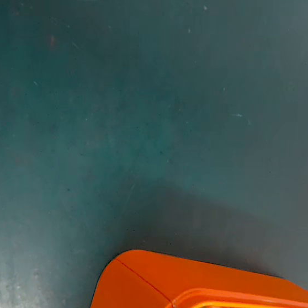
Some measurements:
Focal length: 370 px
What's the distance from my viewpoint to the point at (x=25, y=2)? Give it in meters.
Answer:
Somewhere near 0.152 m.
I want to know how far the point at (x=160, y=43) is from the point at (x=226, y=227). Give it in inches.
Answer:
I get 4.4 in.
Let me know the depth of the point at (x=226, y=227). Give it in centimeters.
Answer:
Depth: 23.3 cm.
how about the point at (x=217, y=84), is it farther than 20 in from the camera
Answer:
no
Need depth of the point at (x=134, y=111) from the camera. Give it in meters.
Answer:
The camera is 0.185 m from the point at (x=134, y=111).
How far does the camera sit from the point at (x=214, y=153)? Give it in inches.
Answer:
Approximately 8.6 in.
